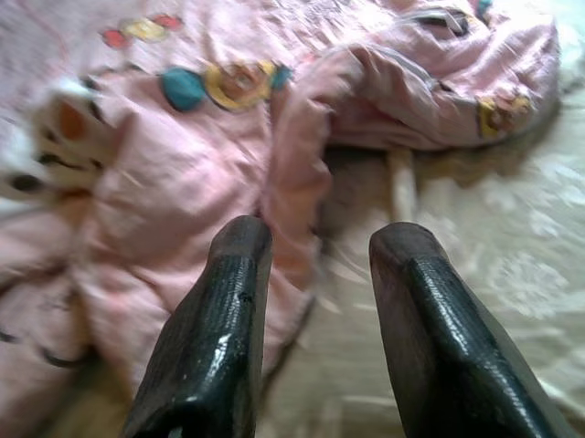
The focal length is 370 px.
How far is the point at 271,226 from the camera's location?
28.9 centimetres

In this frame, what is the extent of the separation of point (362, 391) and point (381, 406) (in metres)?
0.01

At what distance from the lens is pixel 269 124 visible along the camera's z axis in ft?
1.08

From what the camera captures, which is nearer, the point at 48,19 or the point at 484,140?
the point at 484,140

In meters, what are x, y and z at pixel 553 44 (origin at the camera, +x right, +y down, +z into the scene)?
(0.315, -0.210, 0.435)

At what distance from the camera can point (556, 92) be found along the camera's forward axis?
42.3 cm

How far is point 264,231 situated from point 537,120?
1.364 ft

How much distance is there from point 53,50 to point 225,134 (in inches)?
12.44

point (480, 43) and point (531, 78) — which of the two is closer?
point (531, 78)

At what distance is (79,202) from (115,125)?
2.82 inches

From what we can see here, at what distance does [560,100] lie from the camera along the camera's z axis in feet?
1.45

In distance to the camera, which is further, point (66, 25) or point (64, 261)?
point (66, 25)

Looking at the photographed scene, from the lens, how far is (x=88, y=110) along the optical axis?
27.8 centimetres

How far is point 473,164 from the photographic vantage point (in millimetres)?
372

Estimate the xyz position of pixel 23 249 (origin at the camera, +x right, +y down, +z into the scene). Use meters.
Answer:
(-0.194, 0.022, 0.264)

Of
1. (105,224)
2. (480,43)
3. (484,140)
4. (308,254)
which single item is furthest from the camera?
(480,43)

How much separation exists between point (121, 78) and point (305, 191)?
8.12 inches

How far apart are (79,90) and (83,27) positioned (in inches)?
11.63

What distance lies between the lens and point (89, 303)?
9.19 inches

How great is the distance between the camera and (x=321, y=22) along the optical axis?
0.55 meters

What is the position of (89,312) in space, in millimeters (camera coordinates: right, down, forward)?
(-129, 60, 234)

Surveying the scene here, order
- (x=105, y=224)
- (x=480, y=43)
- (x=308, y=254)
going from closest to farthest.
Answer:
(x=105, y=224), (x=308, y=254), (x=480, y=43)

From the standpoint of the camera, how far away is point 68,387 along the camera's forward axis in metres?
0.24
